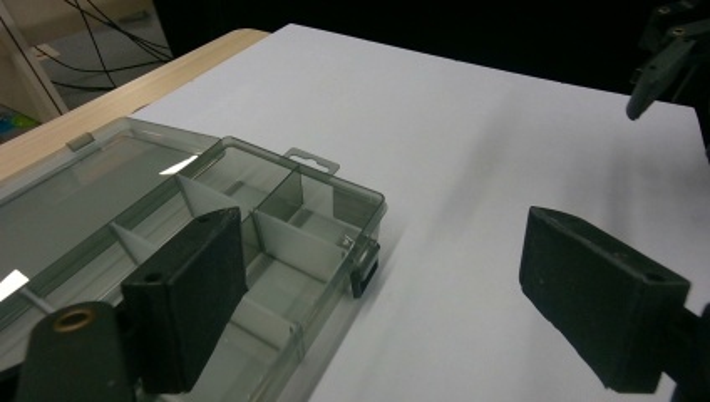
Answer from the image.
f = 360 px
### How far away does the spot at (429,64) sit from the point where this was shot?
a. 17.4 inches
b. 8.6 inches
a.

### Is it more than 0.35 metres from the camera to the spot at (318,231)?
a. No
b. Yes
a.

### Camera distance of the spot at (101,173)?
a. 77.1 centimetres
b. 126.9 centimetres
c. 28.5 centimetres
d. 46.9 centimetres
c.

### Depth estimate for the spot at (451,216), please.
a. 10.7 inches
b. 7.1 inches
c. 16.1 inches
a.

